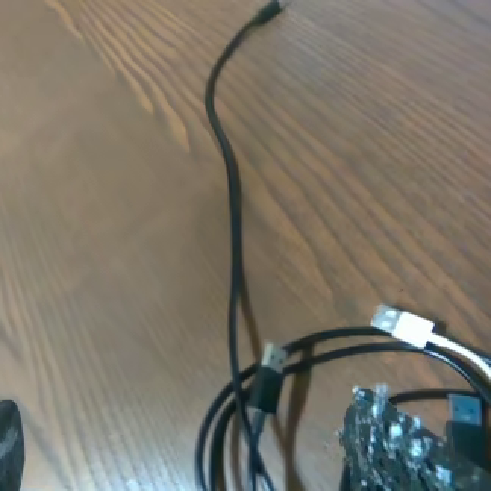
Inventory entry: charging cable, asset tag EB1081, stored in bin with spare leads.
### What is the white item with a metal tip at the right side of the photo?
It is a USB connector on the end of a cable.

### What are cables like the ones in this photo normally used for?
They are used to charge devices or transfer data.

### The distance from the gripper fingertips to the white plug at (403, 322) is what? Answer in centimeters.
19.2 centimeters

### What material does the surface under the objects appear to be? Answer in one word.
Wood

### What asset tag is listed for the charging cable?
EB1081

